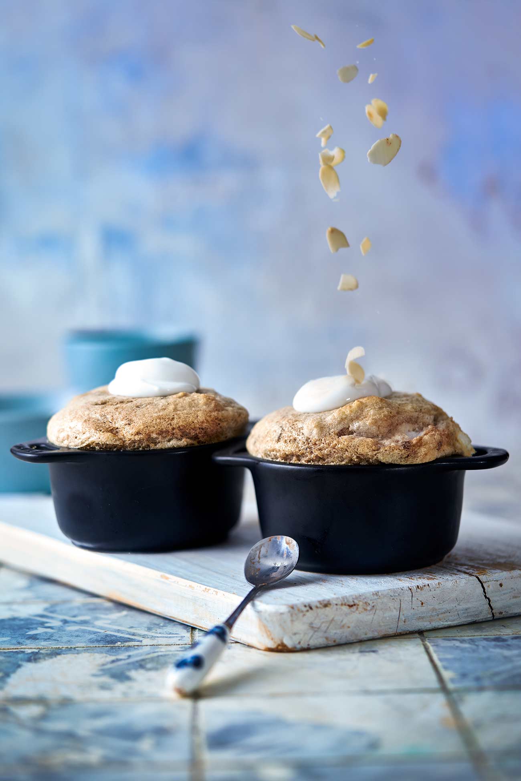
Depth reading at the cracked soufflé crust at (360, 433) in centimetres? Number only.
61.1
Judging by depth only, is the blue patterned spoon handle at (198, 661) nearer to the viewer than the whipped cream dollop at (337, 392)? Return a boolean.
True
What is the distance between the camera and the point at (435, 615) in centimetres? Number only.
59.9
